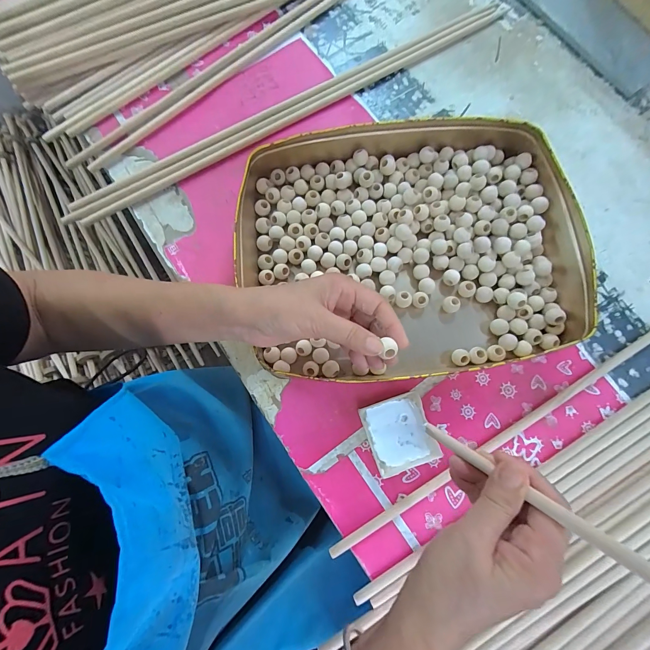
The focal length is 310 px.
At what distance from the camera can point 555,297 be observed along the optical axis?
1.193ft

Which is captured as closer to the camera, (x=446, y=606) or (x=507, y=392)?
(x=446, y=606)

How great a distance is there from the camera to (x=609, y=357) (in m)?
0.364

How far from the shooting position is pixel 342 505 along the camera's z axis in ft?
1.134

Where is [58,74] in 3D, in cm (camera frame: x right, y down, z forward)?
(-36.7, -34.4, 42.8)

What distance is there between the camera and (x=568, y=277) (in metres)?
0.359

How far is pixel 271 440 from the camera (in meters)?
0.421

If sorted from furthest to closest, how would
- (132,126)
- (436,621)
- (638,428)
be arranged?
(132,126)
(638,428)
(436,621)

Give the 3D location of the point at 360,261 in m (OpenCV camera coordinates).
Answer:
(0.043, -0.077, 0.377)

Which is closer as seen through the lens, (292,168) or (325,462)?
(325,462)

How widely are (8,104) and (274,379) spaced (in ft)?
2.939

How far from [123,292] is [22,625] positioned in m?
0.221

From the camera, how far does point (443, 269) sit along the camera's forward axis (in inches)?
14.86

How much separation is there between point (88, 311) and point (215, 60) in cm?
42.3

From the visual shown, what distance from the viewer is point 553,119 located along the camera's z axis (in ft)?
1.416

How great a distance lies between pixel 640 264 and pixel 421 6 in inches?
18.85

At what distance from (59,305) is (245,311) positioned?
17.0cm

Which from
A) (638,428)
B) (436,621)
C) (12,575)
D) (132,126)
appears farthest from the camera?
(132,126)

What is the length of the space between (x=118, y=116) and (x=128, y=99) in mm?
28

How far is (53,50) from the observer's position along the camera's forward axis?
1.390 ft

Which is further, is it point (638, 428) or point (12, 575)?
point (638, 428)

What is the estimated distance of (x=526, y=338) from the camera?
356 millimetres

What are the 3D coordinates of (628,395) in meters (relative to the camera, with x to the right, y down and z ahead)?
(0.349, 0.081, 0.358)
